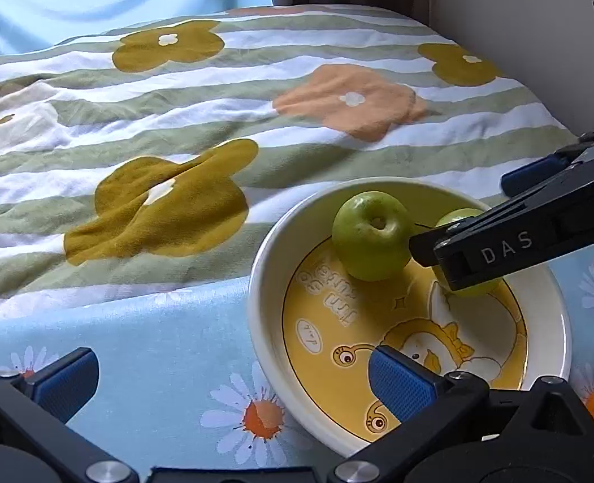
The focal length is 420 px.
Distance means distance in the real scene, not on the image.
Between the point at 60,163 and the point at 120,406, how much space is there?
0.563 meters

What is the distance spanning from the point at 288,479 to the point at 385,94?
797 millimetres

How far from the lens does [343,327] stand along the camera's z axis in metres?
0.244

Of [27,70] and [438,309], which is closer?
[438,309]

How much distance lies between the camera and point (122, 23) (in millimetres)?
1178

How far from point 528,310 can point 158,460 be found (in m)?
0.243

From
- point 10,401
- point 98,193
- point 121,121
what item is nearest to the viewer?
point 10,401

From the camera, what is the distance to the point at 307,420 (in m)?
0.178

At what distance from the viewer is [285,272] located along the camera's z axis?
254 mm

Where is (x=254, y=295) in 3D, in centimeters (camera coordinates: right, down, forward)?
(-2.2, 2.8, 22.0)

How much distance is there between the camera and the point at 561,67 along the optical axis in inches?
33.27

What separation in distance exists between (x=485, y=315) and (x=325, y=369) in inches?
4.48

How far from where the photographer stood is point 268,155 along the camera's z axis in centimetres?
60.0

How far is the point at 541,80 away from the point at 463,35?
1.116 feet

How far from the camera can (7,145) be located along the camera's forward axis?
651 millimetres

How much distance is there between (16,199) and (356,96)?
0.632 meters

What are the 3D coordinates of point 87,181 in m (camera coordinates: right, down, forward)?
(-0.325, -0.098, 0.599)

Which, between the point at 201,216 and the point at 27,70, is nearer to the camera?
the point at 201,216

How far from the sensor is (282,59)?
33.54 inches

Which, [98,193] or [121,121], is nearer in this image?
[98,193]

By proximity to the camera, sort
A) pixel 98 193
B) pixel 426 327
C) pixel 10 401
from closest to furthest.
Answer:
pixel 10 401
pixel 426 327
pixel 98 193

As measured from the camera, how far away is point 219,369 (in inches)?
8.96

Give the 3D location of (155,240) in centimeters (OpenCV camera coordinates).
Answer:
(-17.7, -0.2, 50.6)
